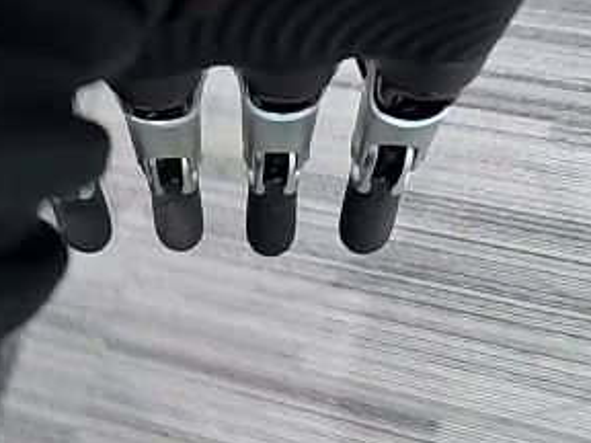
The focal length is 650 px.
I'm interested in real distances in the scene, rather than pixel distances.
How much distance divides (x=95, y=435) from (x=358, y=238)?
1.581ft

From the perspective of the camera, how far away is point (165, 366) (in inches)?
23.66

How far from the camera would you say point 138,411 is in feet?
1.920

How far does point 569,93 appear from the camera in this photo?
690mm

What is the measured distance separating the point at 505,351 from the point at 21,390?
460mm

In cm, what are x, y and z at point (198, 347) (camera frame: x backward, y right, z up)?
(-60.7, -9.3, -12.1)

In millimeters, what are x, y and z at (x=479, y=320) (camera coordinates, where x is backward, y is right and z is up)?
(-606, 166, -92)

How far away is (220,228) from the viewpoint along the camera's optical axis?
65.2cm

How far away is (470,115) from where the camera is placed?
68.6 centimetres

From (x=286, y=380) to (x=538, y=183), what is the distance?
11.84 inches

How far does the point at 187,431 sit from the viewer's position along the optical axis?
0.576 meters

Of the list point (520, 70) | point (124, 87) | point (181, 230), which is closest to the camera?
point (124, 87)

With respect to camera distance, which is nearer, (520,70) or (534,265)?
(534,265)

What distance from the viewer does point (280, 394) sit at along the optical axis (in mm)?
586

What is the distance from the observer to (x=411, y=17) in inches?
3.50

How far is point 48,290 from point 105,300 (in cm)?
59.0

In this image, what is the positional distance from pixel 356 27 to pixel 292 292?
1.781 ft

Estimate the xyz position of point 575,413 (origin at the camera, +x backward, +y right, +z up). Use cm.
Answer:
(-57.1, 24.1, -16.7)

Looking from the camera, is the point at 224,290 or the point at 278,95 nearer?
the point at 278,95

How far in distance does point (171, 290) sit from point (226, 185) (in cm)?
12.2

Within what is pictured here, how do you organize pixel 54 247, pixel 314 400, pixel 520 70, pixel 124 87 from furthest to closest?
pixel 520 70 > pixel 314 400 > pixel 124 87 > pixel 54 247

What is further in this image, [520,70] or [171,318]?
[520,70]

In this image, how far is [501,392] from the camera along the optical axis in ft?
1.904
